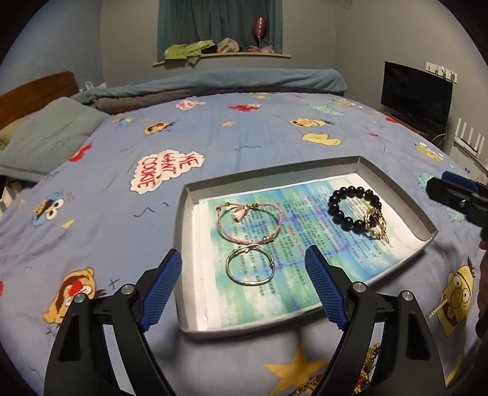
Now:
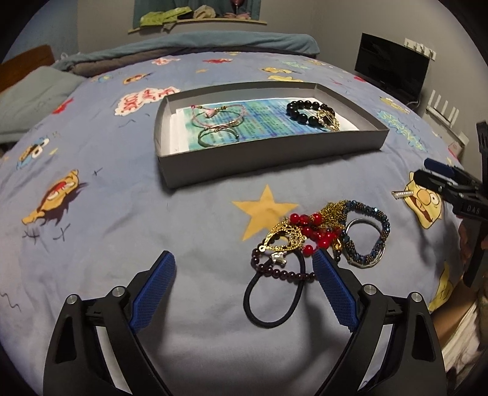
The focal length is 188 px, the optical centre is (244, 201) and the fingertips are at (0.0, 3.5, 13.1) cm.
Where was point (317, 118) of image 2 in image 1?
[364, 223]
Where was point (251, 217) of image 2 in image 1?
[280, 378]
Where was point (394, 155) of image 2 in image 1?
[436, 256]
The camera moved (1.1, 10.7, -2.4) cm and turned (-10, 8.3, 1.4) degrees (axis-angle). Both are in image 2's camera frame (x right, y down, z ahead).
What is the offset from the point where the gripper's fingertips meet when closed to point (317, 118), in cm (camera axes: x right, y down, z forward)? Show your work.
Match in image 1: (364, 223)
Lens distortion: too large to triangulate
Depth ≈ 24.1 cm
Right of the camera ≈ 10.7 cm
Down from the camera ≈ -12.1 cm
From the fingertips = (right, down, depth) - fingertips = (10.7, -12.1, 24.1) - (0.0, 3.5, 13.1) = (10.7, -15.6, 11.0) cm
Between the fingers? no
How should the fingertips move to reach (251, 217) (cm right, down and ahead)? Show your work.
Match in image 1: (280, 378)
Lens distortion: too large to triangulate
Depth ≈ 14.5 cm
Right of the camera = (x - centre x) × depth / focal length = (251 - 244) × 14.5 / 188 = 0.5 cm
Down from the camera = (y - centre y) × depth / focal length = (217 - 201) × 14.5 / 188 = 1.2 cm
From the fingertips = (right, down, depth) - fingertips = (0.5, 1.2, 14.5) - (0.0, 3.5, 13.1) = (0.5, -2.3, 1.4) cm
Between the fingers? no
